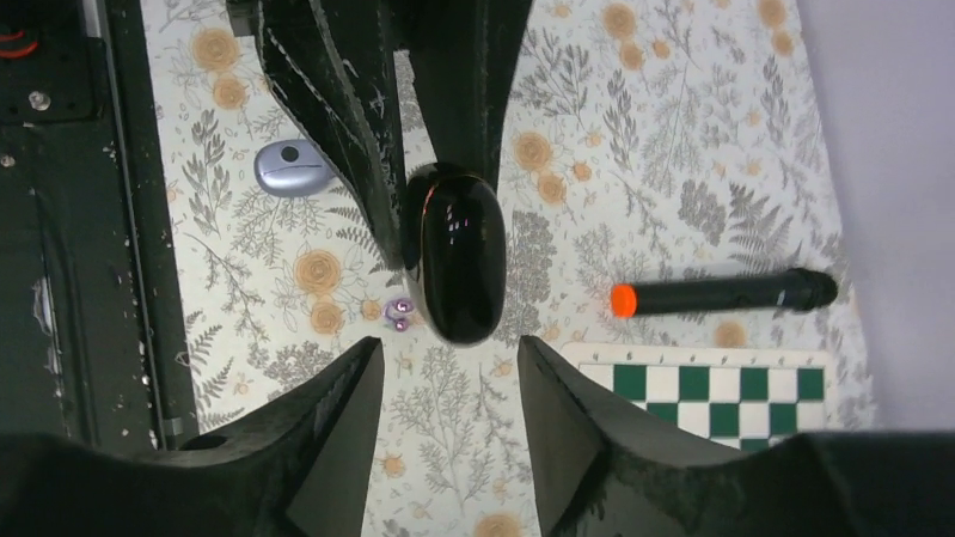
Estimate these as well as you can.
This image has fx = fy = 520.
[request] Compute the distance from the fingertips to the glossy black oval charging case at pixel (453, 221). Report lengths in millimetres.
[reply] 36 mm
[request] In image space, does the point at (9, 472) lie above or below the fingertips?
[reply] below
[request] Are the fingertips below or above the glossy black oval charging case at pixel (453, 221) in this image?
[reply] below
